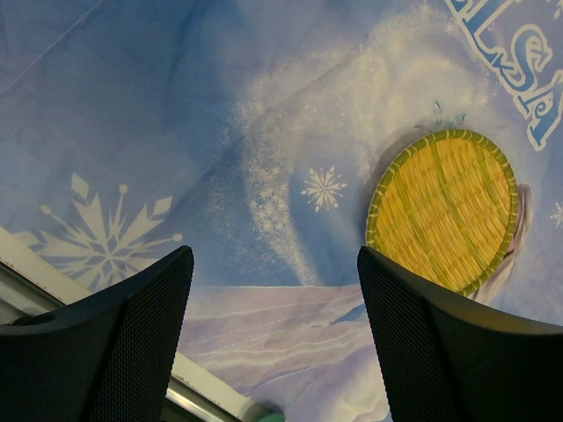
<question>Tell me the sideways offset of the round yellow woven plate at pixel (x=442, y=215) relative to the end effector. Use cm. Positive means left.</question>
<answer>-16.6</answer>
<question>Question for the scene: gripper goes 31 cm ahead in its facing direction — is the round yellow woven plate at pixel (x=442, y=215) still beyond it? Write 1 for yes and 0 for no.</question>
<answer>0</answer>
